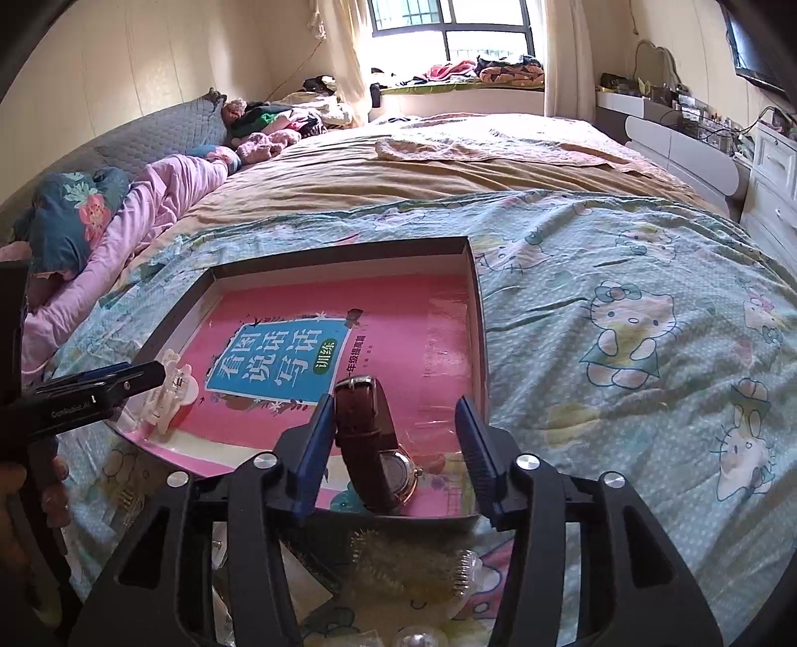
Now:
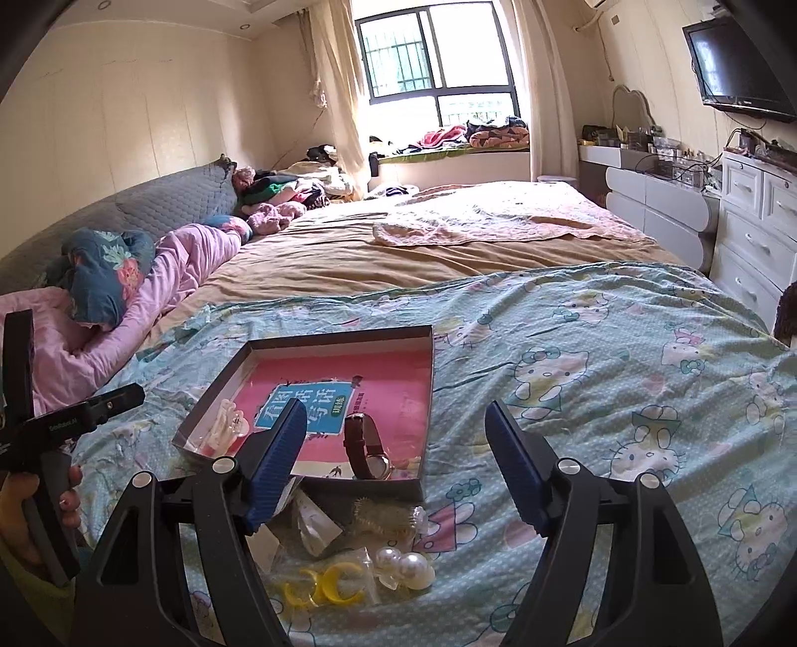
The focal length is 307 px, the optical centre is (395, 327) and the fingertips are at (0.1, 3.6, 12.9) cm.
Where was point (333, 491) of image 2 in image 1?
[315, 517]
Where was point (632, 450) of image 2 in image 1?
[735, 438]
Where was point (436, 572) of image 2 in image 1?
out of view
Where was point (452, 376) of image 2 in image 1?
[500, 313]
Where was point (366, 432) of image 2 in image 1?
[379, 415]
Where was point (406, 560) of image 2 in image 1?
out of view
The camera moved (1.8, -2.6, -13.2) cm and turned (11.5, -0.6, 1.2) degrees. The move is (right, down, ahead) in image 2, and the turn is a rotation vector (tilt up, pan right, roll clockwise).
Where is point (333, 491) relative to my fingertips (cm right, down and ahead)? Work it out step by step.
Match in image 1: (315, 517)
Lens distortion: large, but it mostly cancels out here
With the camera's turn undone = (315, 517) rotated by (-11.5, 0.6, -1.2) degrees = (311, 617)
Disparity in y = 617 - 491 = 126 px
Pixels from centre = 617 - 327 = 290 px
Depth = (focal length × move down - pixels from centre × move ahead) / disparity = (307 × (-2.6) - 290 × (-13.2)) / 126 = (-798.2 - (-3828)) / 126 = 3029.8 / 126 = 24.0 cm
Right of the camera ≈ -5.5 cm
Down from the camera ≈ 14.7 cm
From the fingertips = (right, down, depth) - fingertips = (-5.5, 14.7, 24.0) - (0.1, 3.6, 12.9) = (-5.6, 11.1, 11.1) cm
Would the fingertips close on that exact spot? no
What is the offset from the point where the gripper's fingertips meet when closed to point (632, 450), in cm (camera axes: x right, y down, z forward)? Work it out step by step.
Match in image 1: (735, 438)
Lens distortion: too large to triangulate
Depth ≈ 20.9 cm
Right of the camera ≈ 22.6 cm
Down from the camera ≈ 11.8 cm
From the fingertips = (right, down, depth) - fingertips = (22.6, 11.8, 20.9) - (0.1, 3.6, 12.9) = (22.5, 8.2, 8.0) cm
Would the fingertips close on that exact spot? no
